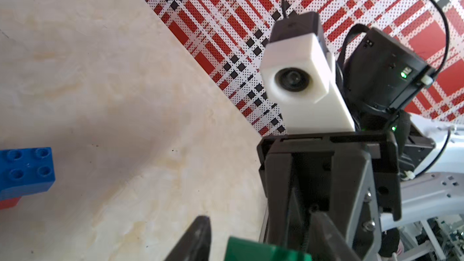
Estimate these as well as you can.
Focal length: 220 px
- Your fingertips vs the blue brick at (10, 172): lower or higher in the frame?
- The fingertips are lower in the frame.
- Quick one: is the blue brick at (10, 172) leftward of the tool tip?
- Yep.
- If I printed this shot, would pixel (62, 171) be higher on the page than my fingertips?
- Yep.
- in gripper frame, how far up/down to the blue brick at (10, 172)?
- It's 35 mm down in the gripper's frame.
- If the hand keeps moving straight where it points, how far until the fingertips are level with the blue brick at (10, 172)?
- I'd say 65 mm.
